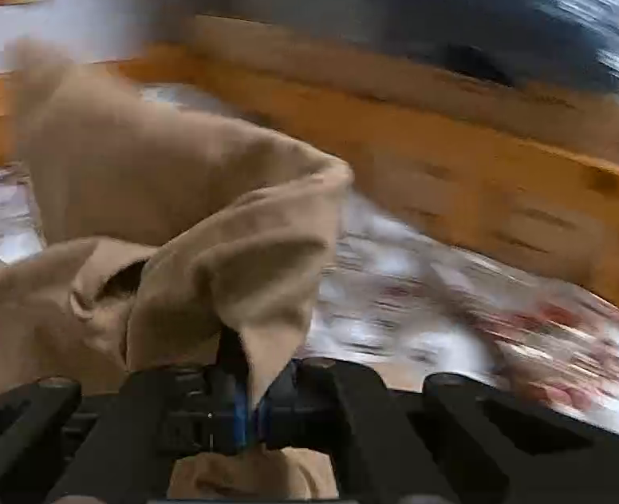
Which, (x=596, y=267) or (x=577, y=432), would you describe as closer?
(x=577, y=432)

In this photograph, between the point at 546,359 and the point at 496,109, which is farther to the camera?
the point at 496,109

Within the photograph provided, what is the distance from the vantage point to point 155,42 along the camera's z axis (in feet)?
2.956

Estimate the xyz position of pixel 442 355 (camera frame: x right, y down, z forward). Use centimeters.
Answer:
(11.4, 8.8, 49.1)

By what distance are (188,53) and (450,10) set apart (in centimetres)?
45.3

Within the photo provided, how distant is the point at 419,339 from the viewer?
20.09 inches

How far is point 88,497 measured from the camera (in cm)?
6.2

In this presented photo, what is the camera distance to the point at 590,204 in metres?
0.576

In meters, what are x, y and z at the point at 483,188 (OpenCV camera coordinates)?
(0.203, -0.070, 0.662)

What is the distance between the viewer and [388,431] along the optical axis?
83 millimetres

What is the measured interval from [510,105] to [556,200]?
11.7 centimetres

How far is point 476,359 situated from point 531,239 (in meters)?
0.232

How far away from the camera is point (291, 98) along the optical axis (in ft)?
2.586

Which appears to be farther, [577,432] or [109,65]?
[109,65]

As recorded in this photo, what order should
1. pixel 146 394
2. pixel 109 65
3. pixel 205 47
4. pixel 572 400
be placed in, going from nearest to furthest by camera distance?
pixel 146 394 < pixel 572 400 < pixel 109 65 < pixel 205 47

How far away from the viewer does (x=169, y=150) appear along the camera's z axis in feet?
0.505

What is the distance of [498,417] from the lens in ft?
0.294

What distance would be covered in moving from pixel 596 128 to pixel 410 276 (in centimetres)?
25.7

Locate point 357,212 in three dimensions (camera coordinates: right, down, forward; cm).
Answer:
(5.7, -4.6, 68.9)

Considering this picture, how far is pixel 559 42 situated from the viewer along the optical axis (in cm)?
52.8

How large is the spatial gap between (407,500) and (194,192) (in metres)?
0.108

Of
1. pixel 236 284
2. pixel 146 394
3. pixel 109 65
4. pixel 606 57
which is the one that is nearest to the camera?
pixel 146 394

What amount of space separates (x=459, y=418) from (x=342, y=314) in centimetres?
46.4
